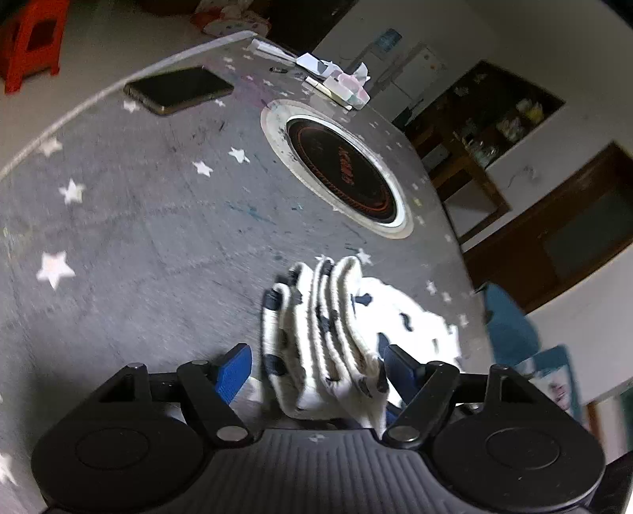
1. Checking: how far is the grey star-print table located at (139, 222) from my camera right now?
around 0.182 meters
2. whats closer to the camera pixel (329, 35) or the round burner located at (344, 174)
the round burner located at (344, 174)
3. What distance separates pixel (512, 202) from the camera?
around 2.194 meters
